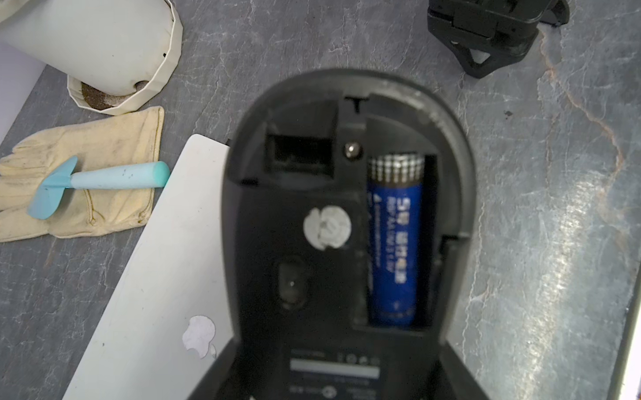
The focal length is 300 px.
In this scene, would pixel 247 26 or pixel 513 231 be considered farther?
pixel 247 26

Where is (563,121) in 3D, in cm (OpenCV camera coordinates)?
(19.2, -5.8, 22.6)

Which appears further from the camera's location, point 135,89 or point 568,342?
point 135,89

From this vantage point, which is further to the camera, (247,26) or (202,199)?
(247,26)

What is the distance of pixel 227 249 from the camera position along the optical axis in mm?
71

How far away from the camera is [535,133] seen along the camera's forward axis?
230 mm

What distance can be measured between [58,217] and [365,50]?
1.251 ft

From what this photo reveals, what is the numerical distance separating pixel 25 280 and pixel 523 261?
510 mm

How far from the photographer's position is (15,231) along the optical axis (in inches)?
14.31

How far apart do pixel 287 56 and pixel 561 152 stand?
26.4 centimetres

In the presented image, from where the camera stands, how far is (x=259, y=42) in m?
0.329

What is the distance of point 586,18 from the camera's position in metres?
0.235

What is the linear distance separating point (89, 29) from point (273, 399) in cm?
34.7

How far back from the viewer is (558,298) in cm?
20.6

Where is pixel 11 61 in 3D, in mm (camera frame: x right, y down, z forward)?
(-437, -184, 423)

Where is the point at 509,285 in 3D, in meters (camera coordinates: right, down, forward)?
(0.138, 0.058, 0.217)

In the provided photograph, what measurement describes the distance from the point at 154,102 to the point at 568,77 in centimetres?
41.9

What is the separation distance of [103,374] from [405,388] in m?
0.328

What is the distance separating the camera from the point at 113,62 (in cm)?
31.6

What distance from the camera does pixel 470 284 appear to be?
8.81 inches

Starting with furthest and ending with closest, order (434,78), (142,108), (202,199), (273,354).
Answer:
(142,108)
(202,199)
(434,78)
(273,354)

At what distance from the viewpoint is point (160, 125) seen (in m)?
0.343

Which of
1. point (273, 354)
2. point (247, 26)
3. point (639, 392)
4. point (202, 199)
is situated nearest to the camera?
point (273, 354)
